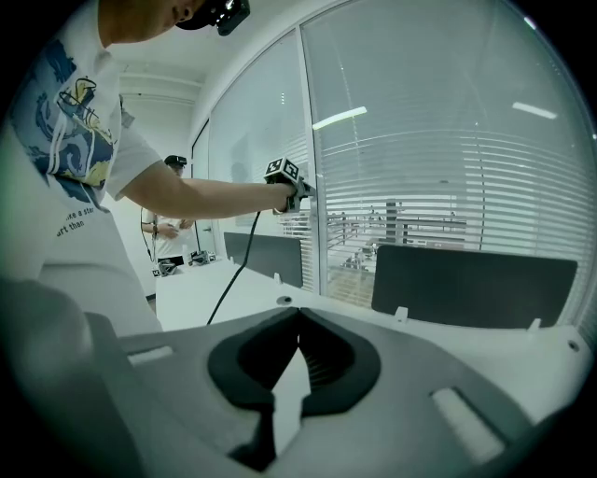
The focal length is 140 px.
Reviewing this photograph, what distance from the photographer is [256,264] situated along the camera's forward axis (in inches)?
32.82

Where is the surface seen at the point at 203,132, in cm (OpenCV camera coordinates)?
(-121.5, -134.0, 133.4)

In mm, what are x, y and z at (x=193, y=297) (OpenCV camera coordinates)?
(-530, 299, 577)

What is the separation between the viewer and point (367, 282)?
1.525 ft

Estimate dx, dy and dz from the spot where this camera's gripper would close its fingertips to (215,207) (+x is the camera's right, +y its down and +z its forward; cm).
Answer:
(-17.2, -11.6, 16.2)

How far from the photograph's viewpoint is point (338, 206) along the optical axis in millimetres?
498

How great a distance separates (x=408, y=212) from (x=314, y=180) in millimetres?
343

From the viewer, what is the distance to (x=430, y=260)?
0.307 meters

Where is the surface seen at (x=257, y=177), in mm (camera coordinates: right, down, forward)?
(-234, -336, 740)

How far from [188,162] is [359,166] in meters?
2.609

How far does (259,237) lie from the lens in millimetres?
768

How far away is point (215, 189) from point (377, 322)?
0.591m

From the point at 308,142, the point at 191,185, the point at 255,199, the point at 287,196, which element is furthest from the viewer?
the point at 308,142

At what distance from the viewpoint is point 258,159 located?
0.713 metres

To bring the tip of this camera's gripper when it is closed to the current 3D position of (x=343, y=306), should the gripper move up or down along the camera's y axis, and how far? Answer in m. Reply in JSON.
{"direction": "down", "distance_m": 0.215}

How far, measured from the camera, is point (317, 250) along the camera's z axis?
0.566m

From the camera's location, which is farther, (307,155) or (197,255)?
(197,255)

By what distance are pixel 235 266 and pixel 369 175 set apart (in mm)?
991

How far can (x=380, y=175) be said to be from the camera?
1.291ft

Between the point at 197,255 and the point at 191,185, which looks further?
the point at 197,255

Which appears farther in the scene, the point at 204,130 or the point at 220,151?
the point at 204,130

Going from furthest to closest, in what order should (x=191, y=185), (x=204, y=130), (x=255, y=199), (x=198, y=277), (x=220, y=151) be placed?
1. (x=204, y=130)
2. (x=220, y=151)
3. (x=198, y=277)
4. (x=255, y=199)
5. (x=191, y=185)

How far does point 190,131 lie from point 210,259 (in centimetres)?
241.2

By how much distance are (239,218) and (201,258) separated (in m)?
0.513

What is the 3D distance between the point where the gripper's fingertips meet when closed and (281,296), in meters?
0.536

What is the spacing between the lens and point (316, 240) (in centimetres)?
56.1

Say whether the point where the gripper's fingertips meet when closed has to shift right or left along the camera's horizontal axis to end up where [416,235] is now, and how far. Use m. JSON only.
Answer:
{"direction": "right", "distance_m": 0.358}
